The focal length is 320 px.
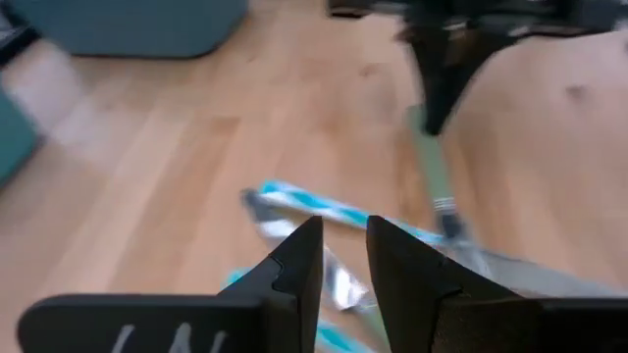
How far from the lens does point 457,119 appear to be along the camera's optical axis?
266 millimetres

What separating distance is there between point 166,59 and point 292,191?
10.91 inches

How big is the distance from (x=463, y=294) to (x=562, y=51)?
1.178ft

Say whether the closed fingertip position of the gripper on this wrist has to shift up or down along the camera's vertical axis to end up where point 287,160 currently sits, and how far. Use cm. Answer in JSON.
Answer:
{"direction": "up", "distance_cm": 3.5}

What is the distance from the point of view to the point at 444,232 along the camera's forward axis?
20.3cm

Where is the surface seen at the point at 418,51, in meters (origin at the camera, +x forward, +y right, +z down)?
(0.229, 0.074, -0.093)

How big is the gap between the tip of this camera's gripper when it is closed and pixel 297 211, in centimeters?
11.9

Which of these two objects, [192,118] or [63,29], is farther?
[63,29]

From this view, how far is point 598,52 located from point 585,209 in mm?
194

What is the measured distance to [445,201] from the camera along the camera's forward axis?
218 mm

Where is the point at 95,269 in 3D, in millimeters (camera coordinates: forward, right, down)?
(219, -154, 62)

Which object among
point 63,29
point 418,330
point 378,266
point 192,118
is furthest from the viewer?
point 63,29

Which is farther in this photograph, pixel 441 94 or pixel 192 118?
pixel 192 118

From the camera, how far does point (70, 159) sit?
295mm

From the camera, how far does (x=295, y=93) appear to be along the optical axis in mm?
313

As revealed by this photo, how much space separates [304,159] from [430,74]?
0.115m

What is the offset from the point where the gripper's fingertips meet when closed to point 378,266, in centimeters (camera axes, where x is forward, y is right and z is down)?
(-1.4, 0.9, 0.7)

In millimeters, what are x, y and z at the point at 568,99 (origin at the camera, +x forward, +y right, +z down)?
(267, 214, -68)

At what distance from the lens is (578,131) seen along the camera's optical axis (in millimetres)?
244

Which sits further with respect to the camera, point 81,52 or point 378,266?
point 81,52

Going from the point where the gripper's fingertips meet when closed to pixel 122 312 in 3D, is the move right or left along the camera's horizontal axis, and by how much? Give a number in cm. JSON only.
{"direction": "left", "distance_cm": 3.2}

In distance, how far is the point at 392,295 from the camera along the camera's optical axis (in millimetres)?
83

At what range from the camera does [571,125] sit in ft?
0.816

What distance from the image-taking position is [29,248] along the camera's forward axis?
0.237 meters

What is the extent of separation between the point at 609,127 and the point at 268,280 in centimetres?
30.2

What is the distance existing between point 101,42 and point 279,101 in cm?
26.1

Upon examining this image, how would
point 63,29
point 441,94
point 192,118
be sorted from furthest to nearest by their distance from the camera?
point 63,29 → point 192,118 → point 441,94
